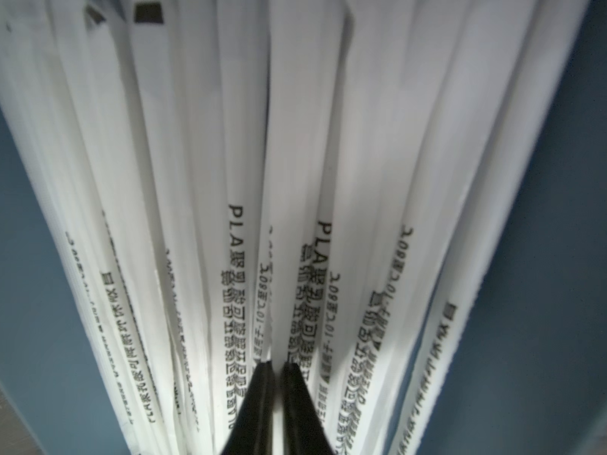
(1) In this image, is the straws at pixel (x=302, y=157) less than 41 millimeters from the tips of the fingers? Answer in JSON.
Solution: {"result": false}
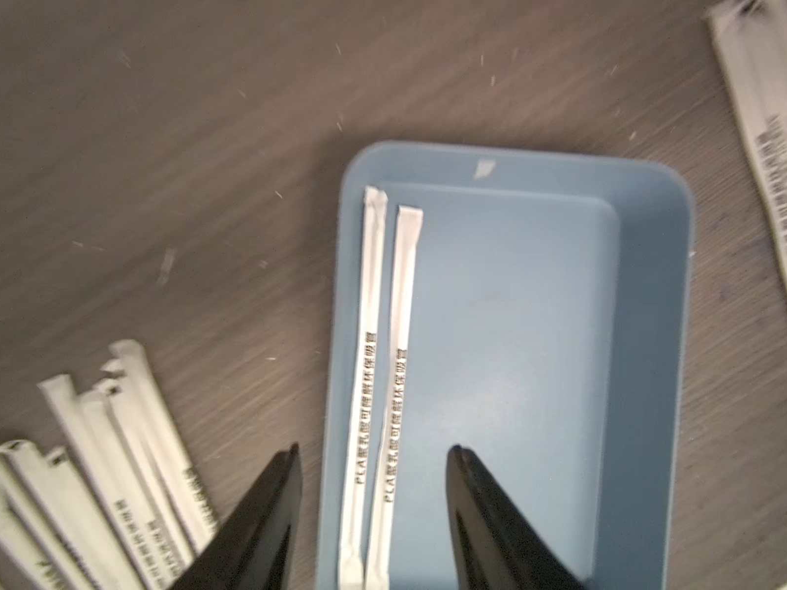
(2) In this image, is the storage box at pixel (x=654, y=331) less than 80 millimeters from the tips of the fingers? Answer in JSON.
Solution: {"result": false}
